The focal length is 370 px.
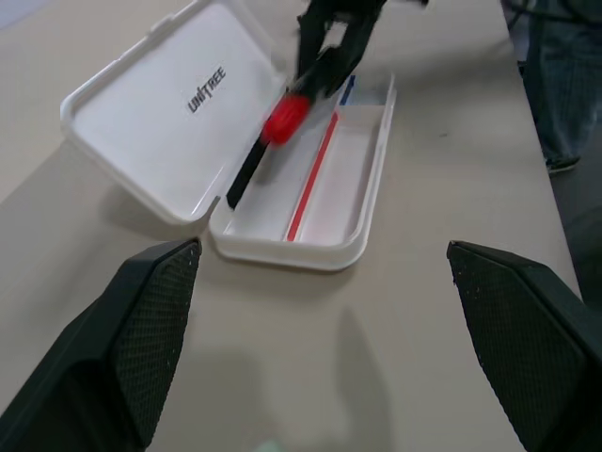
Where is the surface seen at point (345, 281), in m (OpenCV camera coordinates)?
(0.023, 0.028, 0.193)

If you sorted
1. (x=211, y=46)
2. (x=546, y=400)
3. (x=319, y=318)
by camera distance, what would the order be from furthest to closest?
(x=211, y=46)
(x=319, y=318)
(x=546, y=400)

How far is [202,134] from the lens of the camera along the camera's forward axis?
23.2cm

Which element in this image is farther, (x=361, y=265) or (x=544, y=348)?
(x=361, y=265)

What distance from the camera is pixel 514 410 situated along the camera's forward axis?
7.2 centimetres

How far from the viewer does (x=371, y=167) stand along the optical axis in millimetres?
244

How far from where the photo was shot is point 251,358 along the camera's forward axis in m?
0.17

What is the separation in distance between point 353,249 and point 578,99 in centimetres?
114.3

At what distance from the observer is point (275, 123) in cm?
22.8

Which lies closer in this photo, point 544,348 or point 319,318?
point 544,348

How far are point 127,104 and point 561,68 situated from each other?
1140 millimetres

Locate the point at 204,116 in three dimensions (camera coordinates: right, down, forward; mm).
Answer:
(-61, -71, 236)

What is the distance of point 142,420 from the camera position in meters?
0.07

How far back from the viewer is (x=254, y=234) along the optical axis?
0.22m

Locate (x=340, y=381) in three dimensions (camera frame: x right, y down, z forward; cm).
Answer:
(1.8, 6.8, 16.0)

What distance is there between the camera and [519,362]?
2.77 inches

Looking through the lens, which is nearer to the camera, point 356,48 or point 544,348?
point 544,348

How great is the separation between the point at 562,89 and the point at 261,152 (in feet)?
3.58

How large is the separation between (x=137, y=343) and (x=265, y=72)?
0.847 ft

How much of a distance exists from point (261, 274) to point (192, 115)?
0.11m

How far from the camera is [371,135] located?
263 millimetres

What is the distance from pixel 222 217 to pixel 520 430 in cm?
18.5

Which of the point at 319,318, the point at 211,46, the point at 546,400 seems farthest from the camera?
the point at 211,46
